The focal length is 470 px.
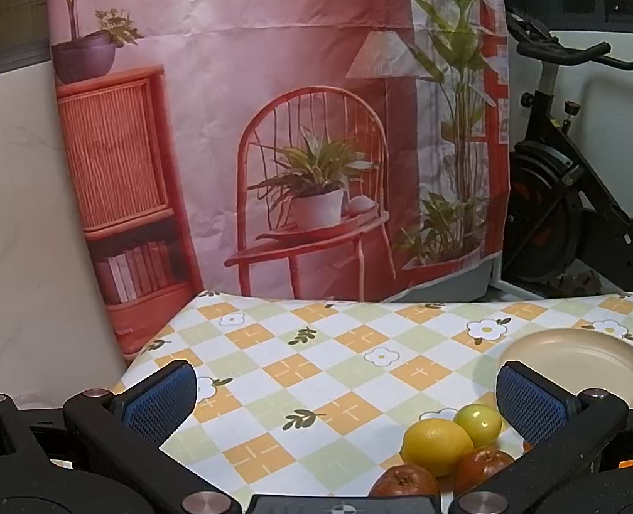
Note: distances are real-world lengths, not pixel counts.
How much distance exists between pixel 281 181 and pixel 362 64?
342mm

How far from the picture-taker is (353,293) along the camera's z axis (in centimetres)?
122.8

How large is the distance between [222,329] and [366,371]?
0.775 feet

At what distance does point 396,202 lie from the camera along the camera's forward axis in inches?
48.22

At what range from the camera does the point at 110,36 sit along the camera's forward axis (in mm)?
747

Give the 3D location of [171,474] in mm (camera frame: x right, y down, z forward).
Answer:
(-24, 36, 69)

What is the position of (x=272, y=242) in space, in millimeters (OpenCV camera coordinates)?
(-99, -33, 1065)

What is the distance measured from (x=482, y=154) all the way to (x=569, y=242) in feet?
1.391

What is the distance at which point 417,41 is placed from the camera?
110.6cm

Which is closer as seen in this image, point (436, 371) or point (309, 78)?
point (436, 371)

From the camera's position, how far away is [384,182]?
1184 mm

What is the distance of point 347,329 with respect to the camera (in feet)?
2.141

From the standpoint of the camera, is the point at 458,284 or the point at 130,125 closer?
the point at 130,125

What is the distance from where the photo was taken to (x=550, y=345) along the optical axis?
0.528 meters

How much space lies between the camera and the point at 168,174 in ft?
2.922

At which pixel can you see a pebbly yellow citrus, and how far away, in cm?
(438, 444), 36.9 cm

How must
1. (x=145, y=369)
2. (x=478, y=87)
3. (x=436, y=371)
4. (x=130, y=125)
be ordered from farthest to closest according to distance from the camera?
(x=478, y=87)
(x=130, y=125)
(x=145, y=369)
(x=436, y=371)

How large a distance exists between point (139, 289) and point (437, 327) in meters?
0.602
